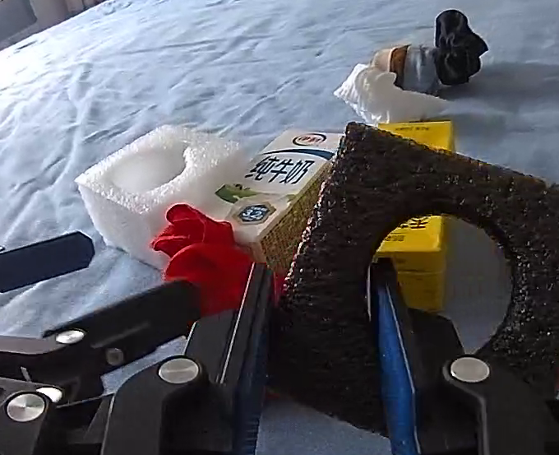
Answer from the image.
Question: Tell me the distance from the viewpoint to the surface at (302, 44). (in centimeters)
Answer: Estimated at 64.5 centimeters.

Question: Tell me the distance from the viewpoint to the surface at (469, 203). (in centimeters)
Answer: Estimated at 11.8 centimeters.

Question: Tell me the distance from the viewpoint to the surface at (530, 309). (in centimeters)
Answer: Estimated at 10.9 centimeters.

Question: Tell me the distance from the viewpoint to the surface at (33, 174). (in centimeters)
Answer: Estimated at 50.2 centimeters.

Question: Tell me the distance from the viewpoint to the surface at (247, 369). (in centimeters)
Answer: Estimated at 8.7 centimeters.

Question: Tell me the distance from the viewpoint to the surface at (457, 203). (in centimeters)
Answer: Estimated at 11.9 centimeters.

